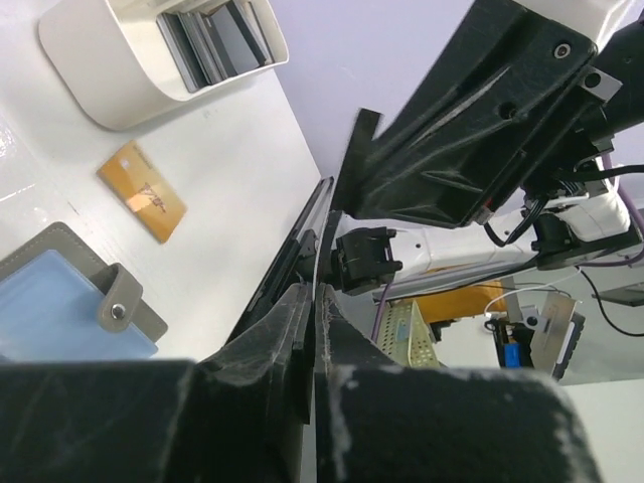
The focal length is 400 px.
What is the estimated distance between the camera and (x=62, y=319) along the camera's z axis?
0.746ft

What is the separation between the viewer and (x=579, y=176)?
283 millimetres

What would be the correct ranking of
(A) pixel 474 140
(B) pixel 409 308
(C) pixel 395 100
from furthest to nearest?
(B) pixel 409 308
(C) pixel 395 100
(A) pixel 474 140

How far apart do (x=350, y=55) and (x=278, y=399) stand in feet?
2.449

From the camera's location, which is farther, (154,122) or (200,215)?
(200,215)

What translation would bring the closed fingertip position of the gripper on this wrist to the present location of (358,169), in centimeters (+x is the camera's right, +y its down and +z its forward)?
(1.9, -5.0, 2.6)

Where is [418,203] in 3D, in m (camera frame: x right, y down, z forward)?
(0.045, -0.020, 0.192)

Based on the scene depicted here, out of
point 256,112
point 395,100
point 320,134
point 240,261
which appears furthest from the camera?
point 320,134

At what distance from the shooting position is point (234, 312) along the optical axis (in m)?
0.442

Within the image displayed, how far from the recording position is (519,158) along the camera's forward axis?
0.202 metres

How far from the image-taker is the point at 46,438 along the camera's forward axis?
0.031 m

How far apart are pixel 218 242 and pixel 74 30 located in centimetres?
23.0

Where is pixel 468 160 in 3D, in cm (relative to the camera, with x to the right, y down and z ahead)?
(7.0, -4.2, 19.5)

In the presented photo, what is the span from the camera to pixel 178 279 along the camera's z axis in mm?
375

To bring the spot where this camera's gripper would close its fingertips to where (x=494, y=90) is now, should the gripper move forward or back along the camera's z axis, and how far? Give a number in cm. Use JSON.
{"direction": "forward", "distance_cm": 2.0}

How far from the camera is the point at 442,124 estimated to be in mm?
175

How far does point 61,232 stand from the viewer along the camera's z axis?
0.752ft

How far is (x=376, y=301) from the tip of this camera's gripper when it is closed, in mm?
782

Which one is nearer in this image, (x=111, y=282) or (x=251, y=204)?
(x=111, y=282)

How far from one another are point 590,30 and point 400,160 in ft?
0.287

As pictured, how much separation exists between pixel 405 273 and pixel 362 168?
0.376 meters

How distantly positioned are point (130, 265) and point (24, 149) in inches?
4.37

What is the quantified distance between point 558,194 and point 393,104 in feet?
1.640

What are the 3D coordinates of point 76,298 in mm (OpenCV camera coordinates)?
(-146, 31, 228)

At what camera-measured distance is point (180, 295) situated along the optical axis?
1.219 ft

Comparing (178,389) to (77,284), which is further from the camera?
(77,284)

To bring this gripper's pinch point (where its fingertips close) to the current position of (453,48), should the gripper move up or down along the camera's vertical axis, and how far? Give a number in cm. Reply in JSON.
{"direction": "up", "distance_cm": 10.6}
